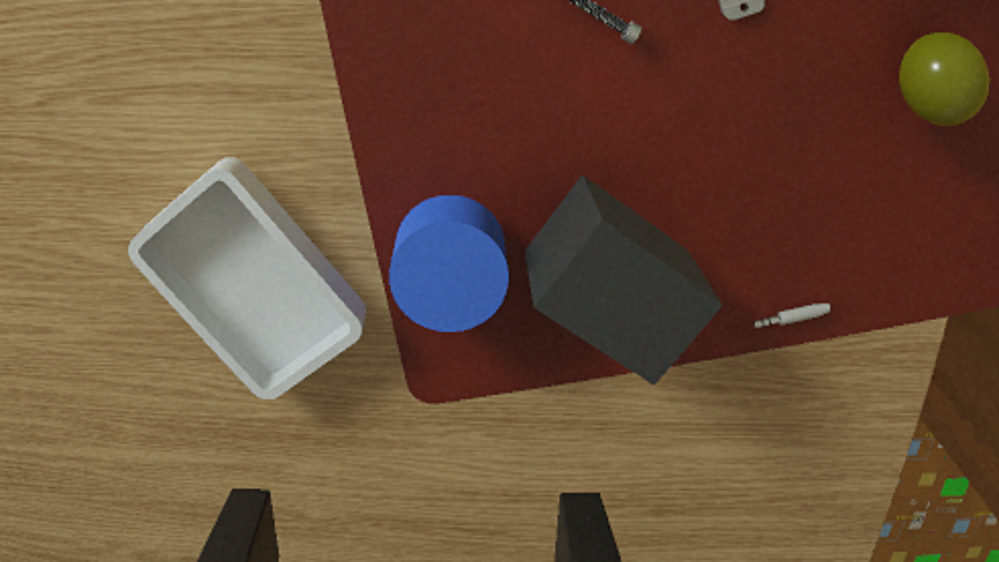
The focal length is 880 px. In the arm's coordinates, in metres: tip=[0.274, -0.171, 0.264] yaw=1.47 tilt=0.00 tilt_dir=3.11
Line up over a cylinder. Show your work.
Cylinder: at (448, 263)
Where the gripper would land: (443, 185)
Offset right in the image ≈ 0.003 m
Offset up in the image ≈ -0.023 m
Image right, in the arm's axes = (cos(yaw), sin(yaw)) = (cos(1.47), sin(1.47)) = (0.101, 0.995)
Image up, in the arm's axes = (-sin(yaw), cos(yaw)) = (-0.995, 0.101)
Move = offset right × image right + offset up × image up = 0.003 × (0.101, 0.995) + (-0.023) × (-0.995, 0.101) = (0.023, 0.001) m
New position = tip + move = (0.274, -0.171) + (0.023, 0.001) = (0.297, -0.170) m
Distance to move = √(0.023² + 0.001²) = 0.023 m
Already lined up (within 0.02 m)? 0.023 ≥ 0.02, so no
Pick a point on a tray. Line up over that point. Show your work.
Tray: at (249, 279)
Where the gripper would land: (443, 185)
Offset right in the image ≈ -0.093 m
Offset up in the image ≈ -0.045 m
Image right, in the arm's axes = (cos(yaw), sin(yaw)) = (cos(1.47), sin(1.47)) = (0.101, 0.995)
Image up, in the arm's axes = (-sin(yaw), cos(yaw)) = (-0.995, 0.101)
Move = offset right × image right + offset up × image up = -0.093 × (0.101, 0.995) + (-0.045) × (-0.995, 0.101) = (0.035, -0.097) m
New position = tip + move = (0.274, -0.171) + (0.035, -0.097) = (0.309, -0.268) m
Distance to move = √(0.035² + (-0.097)²) = 0.103 m
Already lined up (within 0.02 m)? 0.103 ≥ 0.02, so no
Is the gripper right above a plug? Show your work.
Plug: at (794, 314)
Where the gripper would land: (443, 185)
Offset right in the image ≈ 0.173 m
Offset up in the image ≈ -0.060 m
Image right, in the arm's axes = (cos(yaw), sin(yaw)) = (cos(1.47), sin(1.47)) = (0.101, 0.995)
Image up, in the arm's axes = (-sin(yaw), cos(yaw)) = (-0.995, 0.101)
Move = offset right × image right + offset up × image up = 0.173 × (0.101, 0.995) + (-0.060) × (-0.995, 0.101) = (0.077, 0.166) m
New position = tip + move = (0.274, -0.171) + (0.077, 0.166) = (0.351, -0.005) m
Distance to move = √(0.077² + 0.166²) = 0.183 m
Lined up (within 0.02 m)? 0.183 ≥ 0.02, so no
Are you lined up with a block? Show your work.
Block: at (619, 282)
Where the gripper would land: (443, 185)
Offset right in the image ≈ 0.071 m
Offset up in the image ≈ -0.019 m
Image right, in the arm's axes = (cos(yaw), sin(yaw)) = (cos(1.47), sin(1.47)) = (0.101, 0.995)
Image up, in the arm's axes = (-sin(yaw), cos(yaw)) = (-0.995, 0.101)
Move = offset right × image right + offset up × image up = 0.071 × (0.101, 0.995) + (-0.019) × (-0.995, 0.101) = (0.026, 0.069) m
New position = tip + move = (0.274, -0.171) + (0.026, 0.069) = (0.300, -0.102) m
Distance to move = √(0.026² + 0.069²) = 0.074 m
Lined up (within 0.02 m)? 0.074 ≥ 0.02, so no
